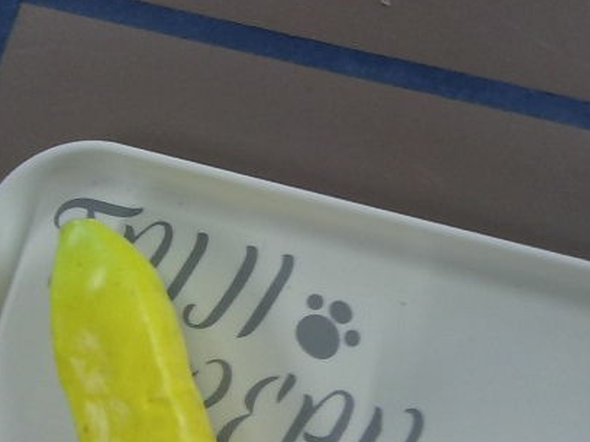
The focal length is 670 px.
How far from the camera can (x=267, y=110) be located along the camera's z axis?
225 mm

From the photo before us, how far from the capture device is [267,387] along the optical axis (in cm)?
21.2

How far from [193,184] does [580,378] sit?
13.5 cm

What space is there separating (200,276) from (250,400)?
41 millimetres

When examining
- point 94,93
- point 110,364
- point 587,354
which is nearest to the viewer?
point 110,364

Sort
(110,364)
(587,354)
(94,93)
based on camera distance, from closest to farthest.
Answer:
(110,364) → (587,354) → (94,93)

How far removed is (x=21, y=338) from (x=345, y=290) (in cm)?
10.3

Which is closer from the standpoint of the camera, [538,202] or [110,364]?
[110,364]

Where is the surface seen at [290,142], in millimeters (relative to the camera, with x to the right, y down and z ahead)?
(-1, -26, 223)

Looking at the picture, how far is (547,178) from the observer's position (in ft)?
0.714

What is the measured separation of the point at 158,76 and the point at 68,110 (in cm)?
3.2

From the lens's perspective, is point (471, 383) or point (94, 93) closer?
point (471, 383)

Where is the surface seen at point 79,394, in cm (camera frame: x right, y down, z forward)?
(-5.8, 4.6, 18.5)

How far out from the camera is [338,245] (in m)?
0.216

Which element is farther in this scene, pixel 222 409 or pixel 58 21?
pixel 58 21

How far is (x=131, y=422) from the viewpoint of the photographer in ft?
0.596

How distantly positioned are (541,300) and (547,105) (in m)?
0.065

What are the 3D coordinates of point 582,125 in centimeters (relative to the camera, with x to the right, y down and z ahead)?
(9.5, -3.2, 21.9)

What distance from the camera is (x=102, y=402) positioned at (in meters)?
0.183

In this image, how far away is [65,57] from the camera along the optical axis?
0.231 m

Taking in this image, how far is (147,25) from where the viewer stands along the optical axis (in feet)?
0.760

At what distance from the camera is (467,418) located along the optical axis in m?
0.208

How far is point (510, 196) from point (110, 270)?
0.126 m
